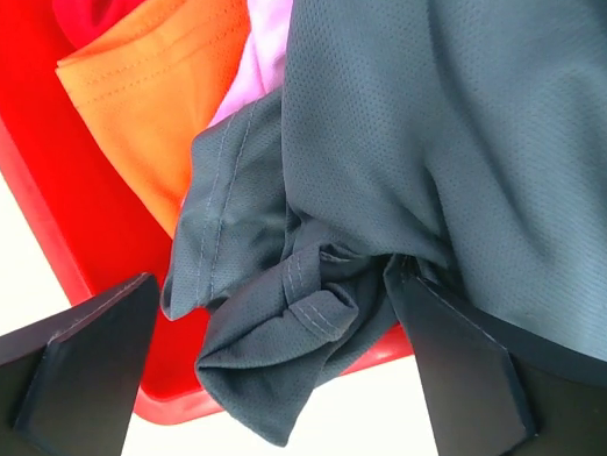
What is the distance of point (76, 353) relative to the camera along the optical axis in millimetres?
91

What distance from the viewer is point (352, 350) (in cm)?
15.5

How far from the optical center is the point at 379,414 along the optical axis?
0.848 ft

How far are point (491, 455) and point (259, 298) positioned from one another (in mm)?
81

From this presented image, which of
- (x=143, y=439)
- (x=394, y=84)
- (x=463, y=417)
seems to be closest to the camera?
(x=463, y=417)

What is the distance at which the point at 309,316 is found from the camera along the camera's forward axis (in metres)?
0.137

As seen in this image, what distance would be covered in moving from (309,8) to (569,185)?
0.079 meters

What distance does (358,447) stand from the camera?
26.6cm

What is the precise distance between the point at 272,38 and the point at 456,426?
0.124 m

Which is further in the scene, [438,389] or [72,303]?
[72,303]

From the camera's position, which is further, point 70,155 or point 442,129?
point 70,155

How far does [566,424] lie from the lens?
0.065 meters

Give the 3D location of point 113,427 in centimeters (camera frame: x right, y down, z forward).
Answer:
(-4.8, 5.0, 11.1)

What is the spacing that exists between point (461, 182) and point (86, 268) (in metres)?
0.145

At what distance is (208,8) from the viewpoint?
0.166m

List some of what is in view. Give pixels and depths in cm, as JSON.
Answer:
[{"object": "dark grey t-shirt", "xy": [436, 127], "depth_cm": 12.4}, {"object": "orange t-shirt", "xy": [134, 93], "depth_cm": 18.3}, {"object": "red tray", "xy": [18, 173], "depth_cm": 17.2}]

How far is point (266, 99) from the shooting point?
0.147m

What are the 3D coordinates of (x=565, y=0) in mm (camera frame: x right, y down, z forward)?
(59, -51, 104)
